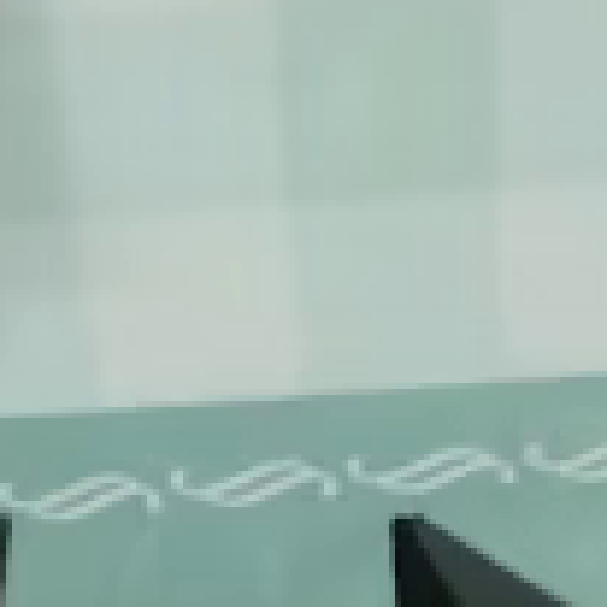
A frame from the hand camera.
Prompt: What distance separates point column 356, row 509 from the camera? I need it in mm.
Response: Point column 356, row 509 lies at roughly 283 mm from the camera.

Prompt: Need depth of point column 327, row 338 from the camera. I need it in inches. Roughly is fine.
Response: In camera coordinates, point column 327, row 338 has a depth of 11 in.

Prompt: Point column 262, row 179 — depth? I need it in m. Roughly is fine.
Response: Looking through the camera, point column 262, row 179 is about 0.26 m away.

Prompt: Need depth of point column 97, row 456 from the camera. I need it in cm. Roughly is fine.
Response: In this image, the depth of point column 97, row 456 is roughly 28 cm.

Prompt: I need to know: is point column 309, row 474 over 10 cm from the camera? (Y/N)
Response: Y

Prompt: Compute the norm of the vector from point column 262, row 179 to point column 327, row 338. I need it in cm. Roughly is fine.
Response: The estimated distance from point column 327, row 338 to point column 262, row 179 is 4 cm.

